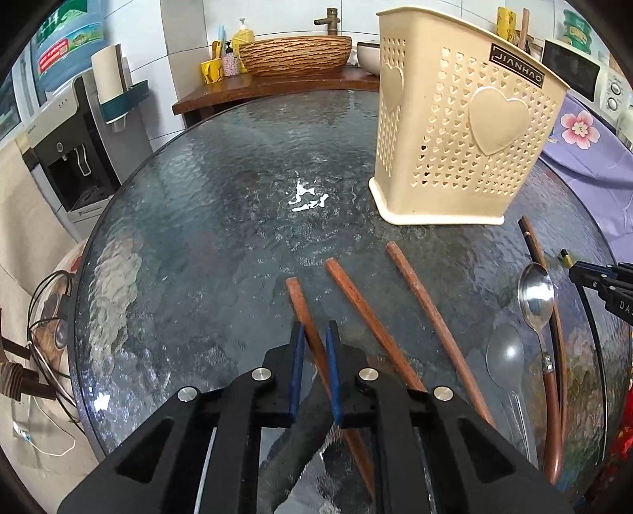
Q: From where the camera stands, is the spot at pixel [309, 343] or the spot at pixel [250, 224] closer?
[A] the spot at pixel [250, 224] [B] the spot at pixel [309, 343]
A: B
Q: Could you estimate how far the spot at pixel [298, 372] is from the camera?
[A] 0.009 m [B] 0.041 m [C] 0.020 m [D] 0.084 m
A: D
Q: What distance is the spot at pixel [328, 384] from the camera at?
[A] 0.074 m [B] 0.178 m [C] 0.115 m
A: C
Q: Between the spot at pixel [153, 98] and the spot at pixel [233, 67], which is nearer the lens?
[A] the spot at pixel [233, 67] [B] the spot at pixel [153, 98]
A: B
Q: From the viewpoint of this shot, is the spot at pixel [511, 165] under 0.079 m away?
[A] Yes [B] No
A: B
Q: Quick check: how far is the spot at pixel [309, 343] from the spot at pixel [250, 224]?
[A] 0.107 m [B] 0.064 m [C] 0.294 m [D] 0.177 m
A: A
